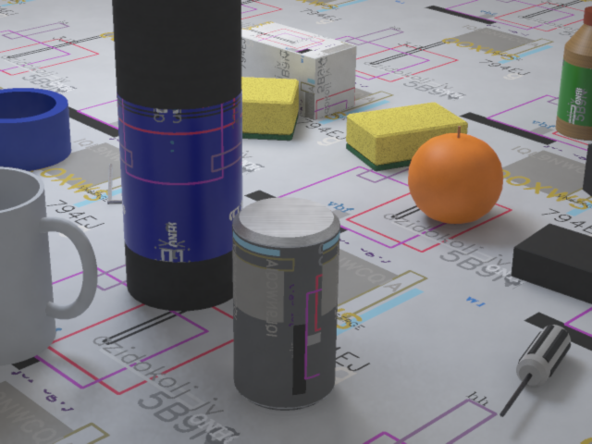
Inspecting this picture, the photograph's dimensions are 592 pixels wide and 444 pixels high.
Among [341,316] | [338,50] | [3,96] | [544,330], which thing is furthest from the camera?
[338,50]

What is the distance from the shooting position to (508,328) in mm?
860

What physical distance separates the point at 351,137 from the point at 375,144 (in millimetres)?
48

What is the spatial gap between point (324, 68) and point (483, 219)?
28.3cm

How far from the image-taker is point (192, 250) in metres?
0.856

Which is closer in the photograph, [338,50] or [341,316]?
[341,316]

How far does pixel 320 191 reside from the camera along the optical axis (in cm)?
107.4

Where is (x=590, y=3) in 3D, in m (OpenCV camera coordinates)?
(0.409, -0.304, 1.675)

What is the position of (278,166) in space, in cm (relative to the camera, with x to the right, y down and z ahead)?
(-1.6, -5.1, 112.5)

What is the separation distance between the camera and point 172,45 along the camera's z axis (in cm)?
79.1

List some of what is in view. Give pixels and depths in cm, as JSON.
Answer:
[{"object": "mug", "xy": [32, 268], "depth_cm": 79.4}, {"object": "screwdriver", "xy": [540, 360], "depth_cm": 78.3}]

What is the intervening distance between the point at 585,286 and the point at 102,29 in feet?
2.745

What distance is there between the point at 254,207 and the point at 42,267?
159 millimetres

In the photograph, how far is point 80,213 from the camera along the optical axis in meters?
1.027

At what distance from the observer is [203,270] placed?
2.841ft

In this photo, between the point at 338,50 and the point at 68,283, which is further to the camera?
the point at 338,50

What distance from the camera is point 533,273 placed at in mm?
918

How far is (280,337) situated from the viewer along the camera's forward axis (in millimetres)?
736
